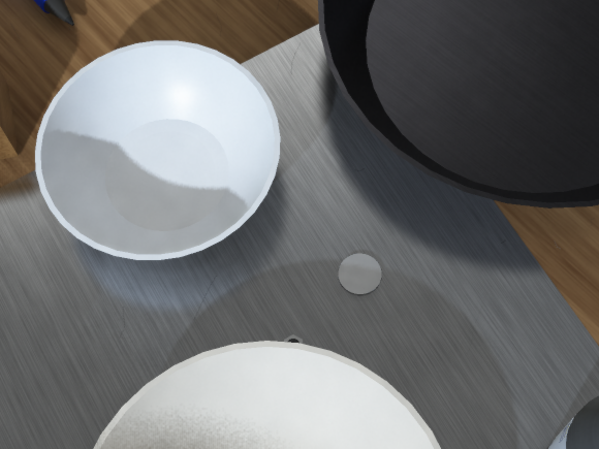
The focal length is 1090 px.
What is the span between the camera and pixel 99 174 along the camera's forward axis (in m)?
0.597

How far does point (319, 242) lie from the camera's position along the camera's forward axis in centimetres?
58.4

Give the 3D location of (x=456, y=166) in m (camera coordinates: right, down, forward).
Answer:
(0.086, -0.032, 0.594)

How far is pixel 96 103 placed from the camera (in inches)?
23.52

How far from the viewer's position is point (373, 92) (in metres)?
0.610

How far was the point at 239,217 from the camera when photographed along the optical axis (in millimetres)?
561

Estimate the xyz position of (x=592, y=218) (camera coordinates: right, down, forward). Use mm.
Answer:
(157, -3, 585)

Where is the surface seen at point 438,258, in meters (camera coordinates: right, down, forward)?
(0.074, 0.018, 0.578)

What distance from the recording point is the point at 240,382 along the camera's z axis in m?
0.533

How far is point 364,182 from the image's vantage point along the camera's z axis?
0.597 m

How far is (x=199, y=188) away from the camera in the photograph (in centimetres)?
59.4

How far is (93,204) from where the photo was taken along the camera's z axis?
1.917 ft
